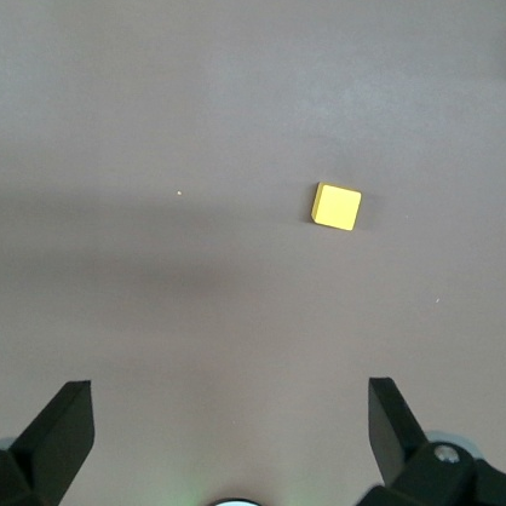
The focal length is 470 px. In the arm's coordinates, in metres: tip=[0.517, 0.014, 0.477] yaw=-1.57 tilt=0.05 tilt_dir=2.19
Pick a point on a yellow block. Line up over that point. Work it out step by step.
Yellow block: at (335, 206)
Where the gripper would land: (264, 210)
Offset right in the image ≈ 0.091 m
Offset up in the image ≈ 0.010 m
Image right, in the arm's axes = (cos(yaw), sin(yaw)) = (cos(-1.57), sin(-1.57)) = (0.001, -1.000)
Image up, in the arm's axes = (-sin(yaw), cos(yaw)) = (1.000, 0.001)
Move = offset right · image right + offset up · image up = 0.091 · (0.001, -1.000) + 0.010 · (1.000, 0.001) = (0.010, -0.091) m
Goal = tip + move = (0.517, 0.014) + (0.010, -0.091) = (0.527, -0.077) m
Length of the move = √(0.010² + (-0.091)²) = 0.092 m
Lined up before moving (within 0.02 m)? 0.092 ≥ 0.02, so no
